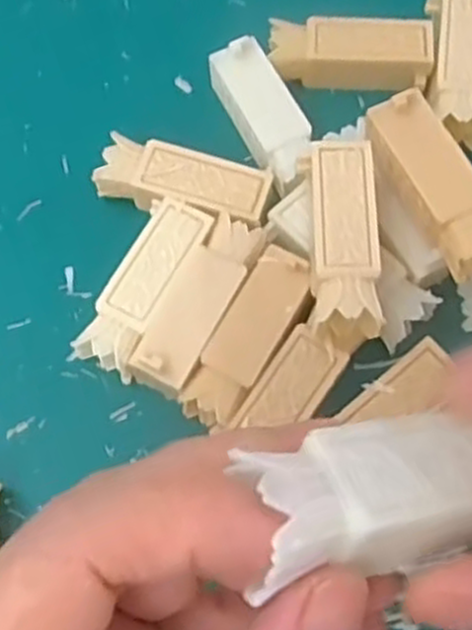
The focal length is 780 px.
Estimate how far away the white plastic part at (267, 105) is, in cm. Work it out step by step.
Edges: (212, 53), (294, 183)
True size ~ 5.7 cm
Size in the image = sqrt((294 - 212)**2 + (183 - 53)**2) = 154 px
Depth = focal length * true size / size in the image = 780 * 5.7 / 154 = 28.9 cm
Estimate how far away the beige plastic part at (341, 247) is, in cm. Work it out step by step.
Edges: (344, 142), (346, 352)
True size ~ 6.8 cm
Size in the image = sqrt((346 - 344)**2 + (352 - 142)**2) = 210 px
Depth = focal length * true size / size in the image = 780 * 6.8 / 210 = 25.3 cm
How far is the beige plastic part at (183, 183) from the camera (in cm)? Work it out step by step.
Edges: (102, 162), (265, 206)
True size ~ 6.1 cm
Size in the image = sqrt((265 - 102)**2 + (206 - 162)**2) = 169 px
Depth = focal length * true size / size in the image = 780 * 6.1 / 169 = 28.2 cm
